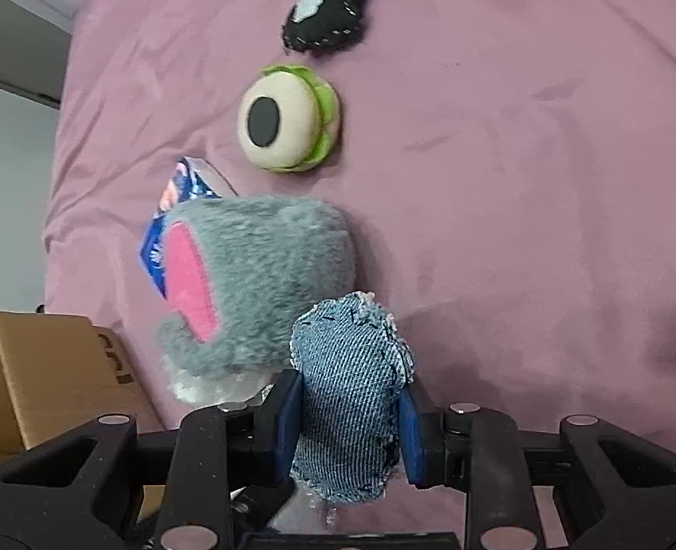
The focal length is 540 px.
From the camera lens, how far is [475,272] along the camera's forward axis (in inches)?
7.44

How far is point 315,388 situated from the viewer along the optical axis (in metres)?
0.13

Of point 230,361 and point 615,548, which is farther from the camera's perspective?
point 230,361

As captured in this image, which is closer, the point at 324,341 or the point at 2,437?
the point at 324,341

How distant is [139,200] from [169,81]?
9.1 centimetres

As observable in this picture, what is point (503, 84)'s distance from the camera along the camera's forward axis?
0.622 ft

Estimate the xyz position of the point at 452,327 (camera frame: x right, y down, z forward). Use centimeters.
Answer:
(4.1, 1.9, 19.3)

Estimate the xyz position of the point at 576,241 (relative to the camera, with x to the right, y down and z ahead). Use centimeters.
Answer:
(7.7, -1.0, 16.5)

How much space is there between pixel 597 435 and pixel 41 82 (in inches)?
66.49

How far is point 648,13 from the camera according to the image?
0.495ft

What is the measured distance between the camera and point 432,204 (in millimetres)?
205

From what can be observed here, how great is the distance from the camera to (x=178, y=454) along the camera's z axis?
3.16 inches

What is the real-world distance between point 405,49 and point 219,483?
203 mm

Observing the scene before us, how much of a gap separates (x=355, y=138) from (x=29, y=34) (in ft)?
4.50

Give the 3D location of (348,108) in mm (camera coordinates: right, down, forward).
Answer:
(5, -75, 240)

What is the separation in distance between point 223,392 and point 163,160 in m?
0.19

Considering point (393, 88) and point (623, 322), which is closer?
point (623, 322)

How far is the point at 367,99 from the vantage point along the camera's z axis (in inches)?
9.18

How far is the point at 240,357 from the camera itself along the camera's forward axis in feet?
0.61

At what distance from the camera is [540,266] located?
6.79 inches

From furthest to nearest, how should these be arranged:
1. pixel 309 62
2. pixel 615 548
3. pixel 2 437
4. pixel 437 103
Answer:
pixel 2 437, pixel 309 62, pixel 437 103, pixel 615 548

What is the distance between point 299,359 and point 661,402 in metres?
0.11

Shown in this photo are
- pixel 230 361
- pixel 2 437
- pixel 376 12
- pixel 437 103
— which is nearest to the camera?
pixel 230 361
